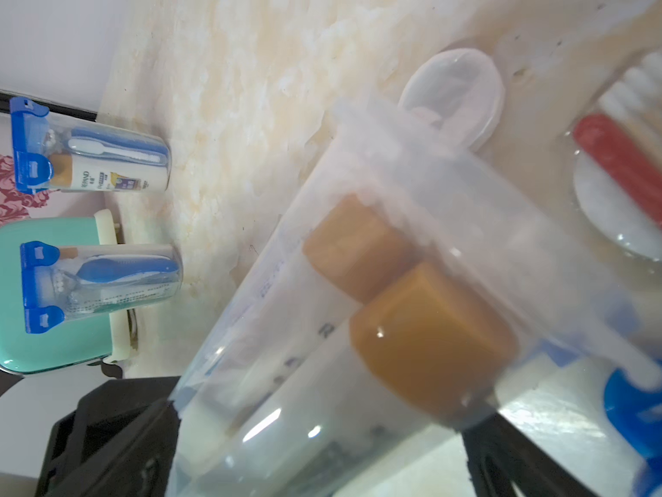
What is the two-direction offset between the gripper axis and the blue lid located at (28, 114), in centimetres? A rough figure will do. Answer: left: 29, up: 7
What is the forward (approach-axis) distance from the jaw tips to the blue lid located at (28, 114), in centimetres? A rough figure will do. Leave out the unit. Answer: 25
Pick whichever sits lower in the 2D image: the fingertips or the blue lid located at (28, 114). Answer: the fingertips
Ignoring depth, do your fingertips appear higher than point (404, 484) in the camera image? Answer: yes
